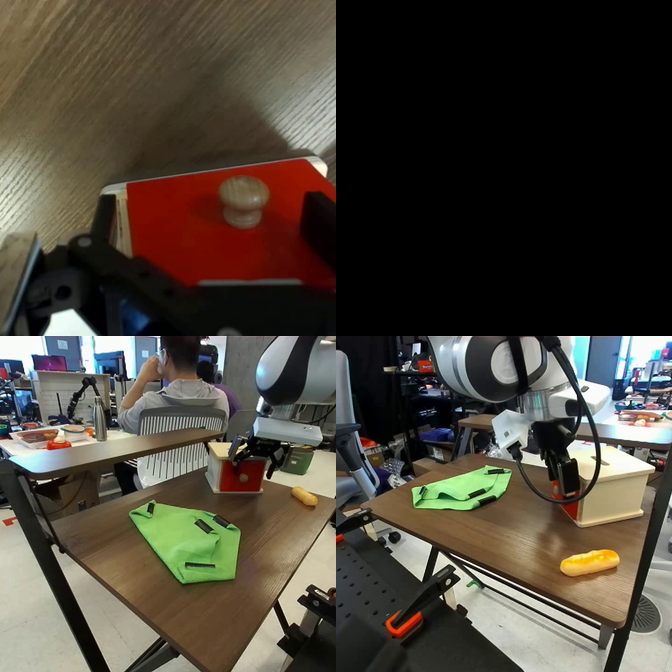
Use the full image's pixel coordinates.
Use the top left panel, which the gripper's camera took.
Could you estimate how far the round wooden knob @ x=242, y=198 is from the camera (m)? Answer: 0.157 metres
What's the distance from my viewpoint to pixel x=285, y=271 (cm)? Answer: 14.3 centimetres
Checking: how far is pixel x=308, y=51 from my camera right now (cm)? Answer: 19.0 centimetres
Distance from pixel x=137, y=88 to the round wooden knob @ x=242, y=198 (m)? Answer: 0.084 metres
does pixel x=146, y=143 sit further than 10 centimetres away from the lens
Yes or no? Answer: yes
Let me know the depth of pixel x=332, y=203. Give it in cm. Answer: 14.6 centimetres
